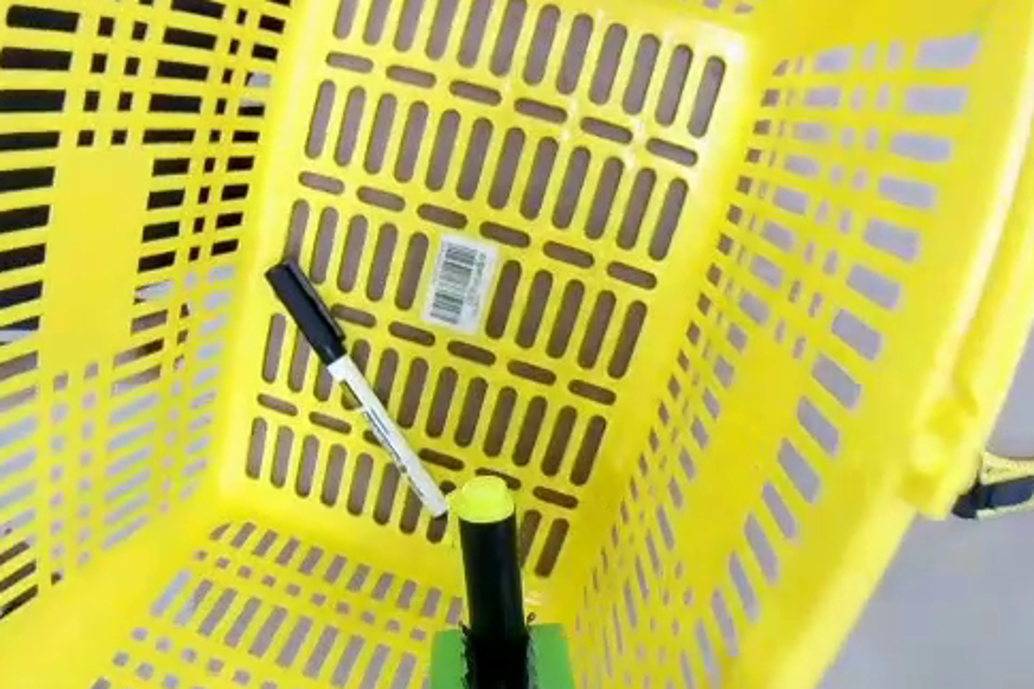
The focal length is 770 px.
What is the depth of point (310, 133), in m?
0.313
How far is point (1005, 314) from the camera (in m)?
0.117
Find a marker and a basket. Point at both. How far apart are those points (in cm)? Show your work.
Marker: pixel (301, 301), depth ~ 32.7 cm
Basket: pixel (751, 167), depth ~ 26.1 cm
Difference in the image plane ~ 18.2 cm
Depth difference = 32.7 - 26.1 = 6.6 cm
Straight-line distance = sqrt(difference in the image plane**2 + depth difference**2) = sqrt(18.2**2 + 6.6**2) = 19.4 cm
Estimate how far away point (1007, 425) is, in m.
0.302
